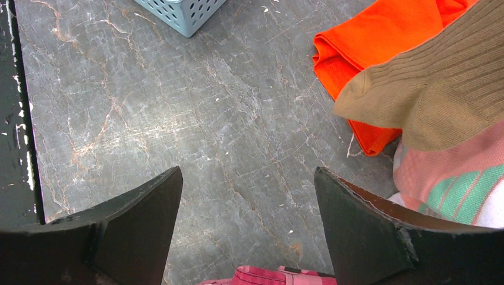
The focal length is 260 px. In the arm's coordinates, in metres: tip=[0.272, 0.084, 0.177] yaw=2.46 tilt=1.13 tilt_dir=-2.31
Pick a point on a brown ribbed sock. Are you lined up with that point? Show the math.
Brown ribbed sock: at (431, 93)
Where the gripper would land if it went straight down: (232, 189)
Error right in the picture ≈ 0.119 m
Error up in the picture ≈ 0.053 m
Picture right, in the arm's axes = (cos(yaw), sin(yaw)) = (cos(2.46), sin(2.46)) = (-0.777, 0.630)
Picture up, in the arm's axes = (-sin(yaw), cos(yaw)) = (-0.630, -0.777)
Move = error right × picture right + error up × picture up = 0.119 × (-0.777, 0.630) + 0.053 × (-0.630, -0.777) = (-0.126, 0.034) m
Target = tip + move = (0.272, 0.084) + (-0.126, 0.034) = (0.146, 0.118) m
Length of the move = √((-0.126)² + 0.034²) = 0.131 m
Lined up (within 0.02 m)? 0.131 ≥ 0.02, so no
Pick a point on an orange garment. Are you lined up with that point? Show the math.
Orange garment: at (397, 23)
Where the gripper would land if it went straight down: (232, 189)
Error right in the picture ≈ 0.219 m
Error up in the picture ≈ 0.224 m
Picture right, in the arm's axes = (cos(yaw), sin(yaw)) = (cos(2.46), sin(2.46)) = (-0.777, 0.630)
Picture up, in the arm's axes = (-sin(yaw), cos(yaw)) = (-0.630, -0.777)
Move = error right × picture right + error up × picture up = 0.219 × (-0.777, 0.630) + 0.224 × (-0.630, -0.777) = (-0.311, -0.036) m
Target = tip + move = (0.272, 0.084) + (-0.311, -0.036) = (-0.039, 0.048) m
Length of the move = √((-0.311)² + (-0.036)²) = 0.313 m
Lined up (within 0.02 m)? 0.313 ≥ 0.02, so no
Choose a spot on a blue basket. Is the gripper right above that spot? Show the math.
Blue basket: at (184, 14)
Where the gripper would land if it went straight down: (232, 189)
Error right in the picture ≈ -0.062 m
Error up in the picture ≈ 0.192 m
Picture right, in the arm's axes = (cos(yaw), sin(yaw)) = (cos(2.46), sin(2.46)) = (-0.777, 0.630)
Picture up, in the arm's axes = (-sin(yaw), cos(yaw)) = (-0.630, -0.777)
Move = error right × picture right + error up × picture up = -0.062 × (-0.777, 0.630) + 0.192 × (-0.630, -0.777) = (-0.073, -0.188) m
Target = tip + move = (0.272, 0.084) + (-0.073, -0.188) = (0.199, -0.104) m
Length of the move = √((-0.073)² + (-0.188)²) = 0.202 m
Lined up (within 0.02 m)? 0.202 ≥ 0.02, so no
